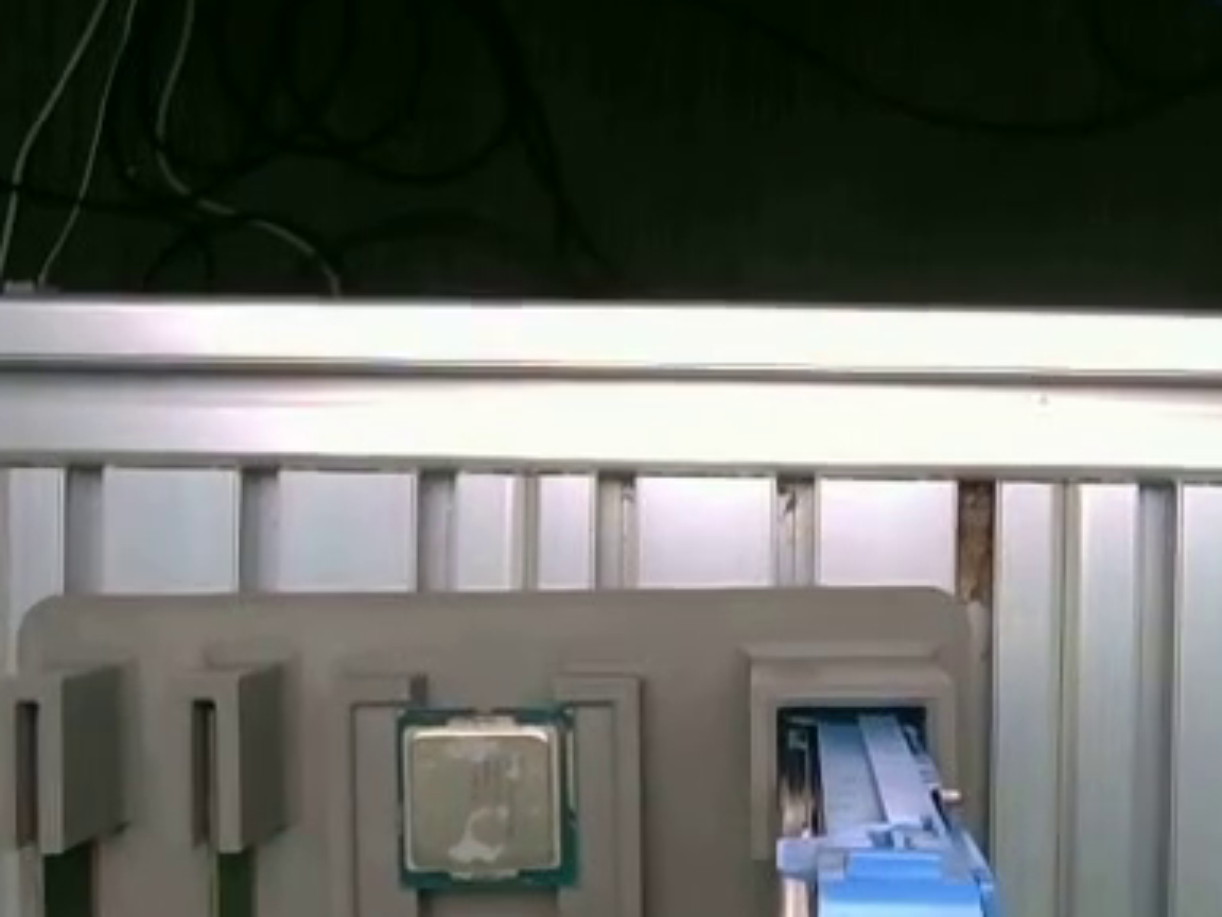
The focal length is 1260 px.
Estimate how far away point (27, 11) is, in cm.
112.7
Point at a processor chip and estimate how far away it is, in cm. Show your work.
Location: (482, 772)
Endpoints: (488, 714), (488, 883)
Span in the image = 883 - 714 = 169 px
Real span ≈ 3.5 cm
Distance from the camera = focal length * real span / span in the image = 1260 * 3.5 / 169 = 26.1 cm
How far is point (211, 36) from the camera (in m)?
1.119
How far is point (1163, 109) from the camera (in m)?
1.105
